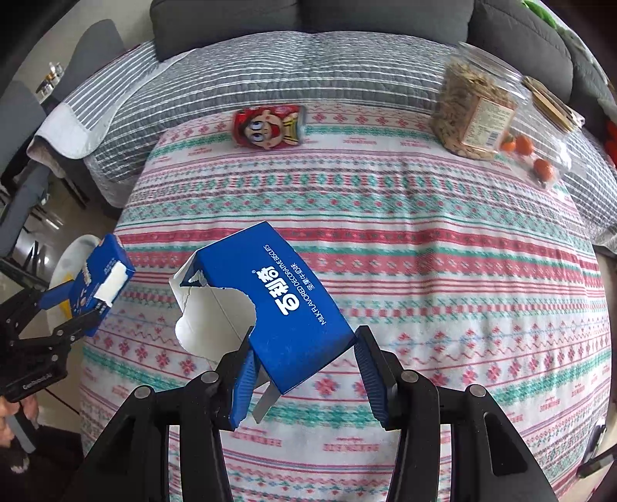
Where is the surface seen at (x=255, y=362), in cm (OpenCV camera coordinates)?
(-2.4, 4.1, 9.8)

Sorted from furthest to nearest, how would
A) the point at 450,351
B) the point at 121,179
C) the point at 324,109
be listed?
the point at 121,179
the point at 324,109
the point at 450,351

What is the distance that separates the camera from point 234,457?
0.448 feet

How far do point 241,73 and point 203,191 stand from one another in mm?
243

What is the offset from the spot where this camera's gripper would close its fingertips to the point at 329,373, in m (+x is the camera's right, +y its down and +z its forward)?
(0.013, 0.039, 0.033)

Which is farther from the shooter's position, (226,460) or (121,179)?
(121,179)

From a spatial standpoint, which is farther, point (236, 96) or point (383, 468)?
point (236, 96)

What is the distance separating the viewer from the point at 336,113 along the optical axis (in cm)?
27.2

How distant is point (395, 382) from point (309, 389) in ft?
0.340

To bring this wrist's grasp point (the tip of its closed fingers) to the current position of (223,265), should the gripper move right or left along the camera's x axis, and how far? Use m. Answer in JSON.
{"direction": "left", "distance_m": 0.045}

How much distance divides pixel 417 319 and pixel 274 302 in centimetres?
12.0

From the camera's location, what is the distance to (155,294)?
0.197m

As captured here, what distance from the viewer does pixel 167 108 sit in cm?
30.2

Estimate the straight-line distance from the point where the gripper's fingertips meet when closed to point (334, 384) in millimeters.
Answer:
57

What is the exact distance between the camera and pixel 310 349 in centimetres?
10.2

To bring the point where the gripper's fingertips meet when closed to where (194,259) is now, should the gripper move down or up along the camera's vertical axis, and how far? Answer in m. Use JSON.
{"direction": "up", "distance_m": 0.043}

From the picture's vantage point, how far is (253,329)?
101 millimetres

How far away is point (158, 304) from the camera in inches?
7.60

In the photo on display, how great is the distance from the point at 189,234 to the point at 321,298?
0.175m

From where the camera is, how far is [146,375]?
16.5 centimetres

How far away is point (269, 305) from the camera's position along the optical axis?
0.351ft

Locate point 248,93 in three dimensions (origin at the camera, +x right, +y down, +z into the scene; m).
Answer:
(-0.098, -0.282, 0.292)

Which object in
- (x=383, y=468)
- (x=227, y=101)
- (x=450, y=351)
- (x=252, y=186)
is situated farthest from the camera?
(x=227, y=101)

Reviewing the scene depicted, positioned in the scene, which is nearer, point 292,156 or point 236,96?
point 292,156

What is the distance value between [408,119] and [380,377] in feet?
1.103

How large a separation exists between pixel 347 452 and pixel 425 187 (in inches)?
9.85

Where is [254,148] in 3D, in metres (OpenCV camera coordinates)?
(-0.068, -0.151, 0.260)
